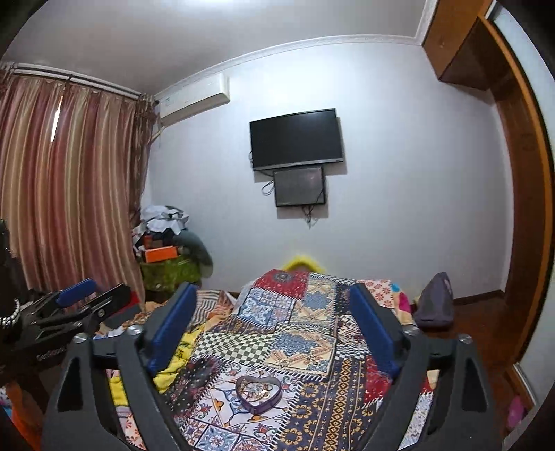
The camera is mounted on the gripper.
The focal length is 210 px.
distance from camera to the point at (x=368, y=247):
155.2 cm
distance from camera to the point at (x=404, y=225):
143.2 cm
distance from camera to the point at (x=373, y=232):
152.6 cm
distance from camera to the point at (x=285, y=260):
179.3 cm
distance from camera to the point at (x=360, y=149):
147.3 cm
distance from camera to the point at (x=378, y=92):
133.8 cm
